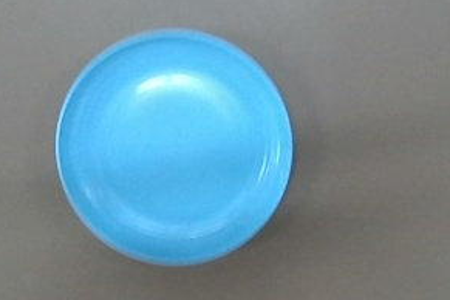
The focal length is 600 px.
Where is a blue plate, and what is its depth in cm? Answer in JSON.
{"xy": [175, 147], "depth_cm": 52.2}
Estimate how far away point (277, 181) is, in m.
0.51
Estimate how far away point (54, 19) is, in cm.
50.9
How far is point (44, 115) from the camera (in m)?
0.52
